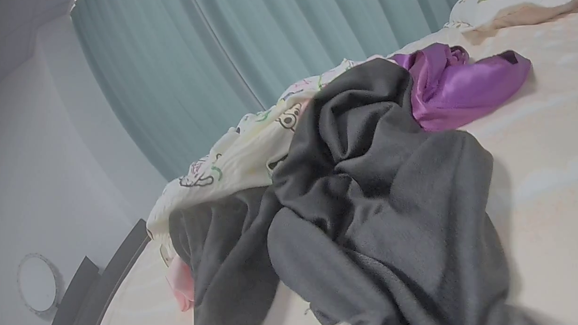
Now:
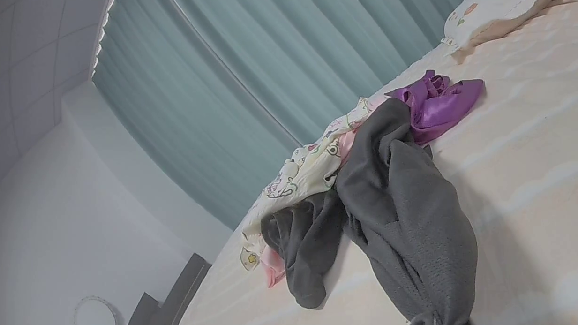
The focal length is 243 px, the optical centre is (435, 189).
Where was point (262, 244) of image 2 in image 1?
[172, 250]
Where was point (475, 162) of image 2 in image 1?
[556, 187]
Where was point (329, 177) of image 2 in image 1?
[275, 164]
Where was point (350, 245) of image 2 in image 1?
[293, 299]
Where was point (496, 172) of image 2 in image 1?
out of view
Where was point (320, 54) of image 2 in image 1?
[307, 18]
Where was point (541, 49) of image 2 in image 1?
out of view
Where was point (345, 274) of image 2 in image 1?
out of view
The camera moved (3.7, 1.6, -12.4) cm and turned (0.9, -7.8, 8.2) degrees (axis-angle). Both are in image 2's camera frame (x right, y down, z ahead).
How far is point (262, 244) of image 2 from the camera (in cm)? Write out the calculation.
In image 1: (172, 250)
Lens distortion: too large to triangulate
Depth ≈ 33.1 cm
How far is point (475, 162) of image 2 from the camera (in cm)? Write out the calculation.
In image 1: (556, 187)
Lens distortion: too large to triangulate
Depth ≈ 22.9 cm
